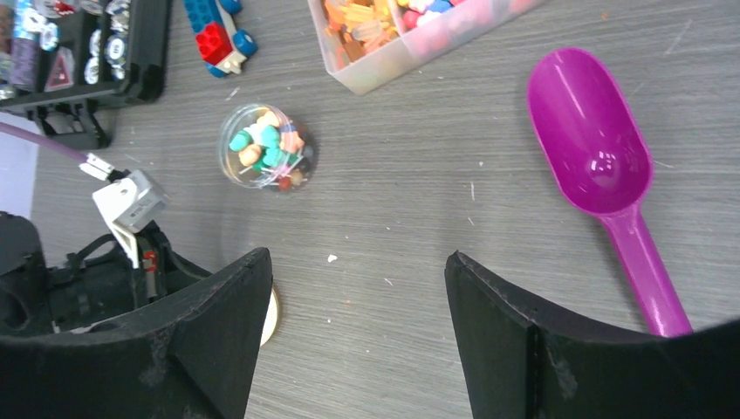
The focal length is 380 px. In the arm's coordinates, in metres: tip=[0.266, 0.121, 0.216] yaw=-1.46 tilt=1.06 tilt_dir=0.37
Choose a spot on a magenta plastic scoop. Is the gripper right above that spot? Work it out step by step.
Magenta plastic scoop: at (597, 153)
Where the gripper would land: (458, 262)
Gap right in the picture ≈ 0.107 m
Gap up in the picture ≈ 0.078 m
Picture right, in the arm's axes = (cos(yaw), sin(yaw)) = (cos(-1.46), sin(-1.46)) = (0.111, -0.994)
Picture up, in the arm's axes = (-sin(yaw), cos(yaw)) = (0.994, 0.111)
Move = gap right * picture right + gap up * picture up = 0.107 * (0.111, -0.994) + 0.078 * (0.994, 0.111) = (0.089, -0.098) m
Goal = tip + move = (0.266, 0.121) + (0.089, -0.098) = (0.355, 0.023) m
Length of the move = sqrt(0.089^2 + (-0.098)^2) = 0.132 m
Lined up (within 0.02 m)? 0.132 >= 0.02, so no
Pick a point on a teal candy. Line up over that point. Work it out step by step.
Teal candy: at (240, 140)
Where the gripper would land: (458, 262)
Gap right in the picture ≈ -0.205 m
Gap up in the picture ≈ 0.123 m
Picture right, in the arm's axes = (cos(yaw), sin(yaw)) = (cos(-1.46), sin(-1.46)) = (0.111, -0.994)
Picture up, in the arm's axes = (-sin(yaw), cos(yaw)) = (0.994, 0.111)
Move = gap right * picture right + gap up * picture up = -0.205 * (0.111, -0.994) + 0.123 * (0.994, 0.111) = (0.100, 0.217) m
Goal = tip + move = (0.266, 0.121) + (0.100, 0.217) = (0.366, 0.338) m
Length of the move = sqrt(0.100^2 + 0.217^2) = 0.239 m
Already lined up (within 0.02 m)? 0.239 >= 0.02, so no
